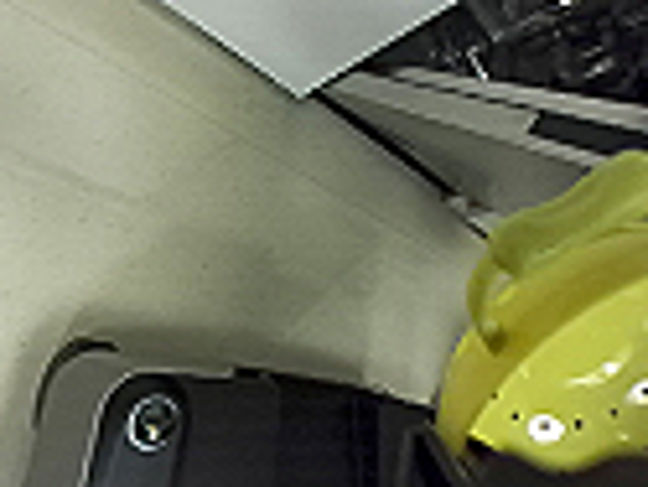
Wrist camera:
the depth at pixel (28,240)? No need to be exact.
Approx. 0.74 m.
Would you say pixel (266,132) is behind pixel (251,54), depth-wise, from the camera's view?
Yes.
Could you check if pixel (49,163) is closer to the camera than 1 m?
Yes.
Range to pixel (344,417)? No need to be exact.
Approx. 0.73 m.
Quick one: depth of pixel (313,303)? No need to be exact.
Approx. 1.04 m.
